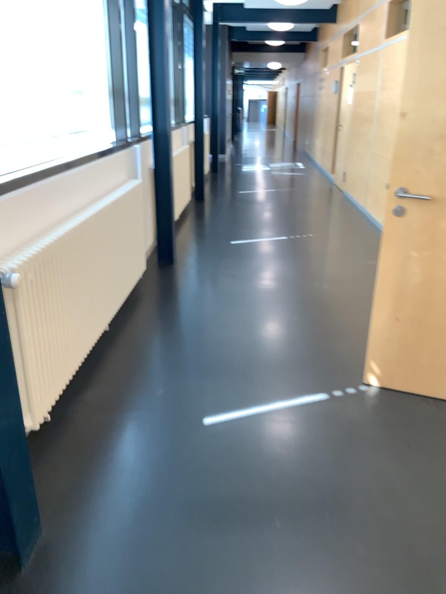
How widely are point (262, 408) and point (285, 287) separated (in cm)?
173

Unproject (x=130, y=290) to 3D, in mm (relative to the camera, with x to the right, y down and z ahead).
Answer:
(-717, -3, 3885)

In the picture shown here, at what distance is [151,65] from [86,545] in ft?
11.8

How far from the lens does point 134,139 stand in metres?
4.09

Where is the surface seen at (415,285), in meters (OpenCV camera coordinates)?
(0.94, -0.02, 2.42)

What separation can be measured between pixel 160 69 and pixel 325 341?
102 inches

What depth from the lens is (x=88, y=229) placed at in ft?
9.01

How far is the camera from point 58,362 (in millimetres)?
2359

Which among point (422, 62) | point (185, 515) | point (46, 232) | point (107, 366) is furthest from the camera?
point (107, 366)

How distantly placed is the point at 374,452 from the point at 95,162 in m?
2.30

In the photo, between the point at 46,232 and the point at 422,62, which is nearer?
the point at 422,62

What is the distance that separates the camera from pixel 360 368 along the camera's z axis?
9.45 ft

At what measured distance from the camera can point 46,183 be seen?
245 centimetres

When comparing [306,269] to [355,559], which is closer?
[355,559]

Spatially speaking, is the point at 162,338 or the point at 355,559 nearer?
the point at 355,559

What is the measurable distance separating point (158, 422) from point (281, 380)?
0.75m

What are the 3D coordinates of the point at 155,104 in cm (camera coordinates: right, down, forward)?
(-55, -155, 415)

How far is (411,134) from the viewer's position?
7.45ft

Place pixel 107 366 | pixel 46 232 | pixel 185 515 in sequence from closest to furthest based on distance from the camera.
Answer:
1. pixel 185 515
2. pixel 46 232
3. pixel 107 366

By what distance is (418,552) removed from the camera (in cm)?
170

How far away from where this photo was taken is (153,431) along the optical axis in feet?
7.56

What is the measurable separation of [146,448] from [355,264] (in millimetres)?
2954

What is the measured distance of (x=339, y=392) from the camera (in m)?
2.65
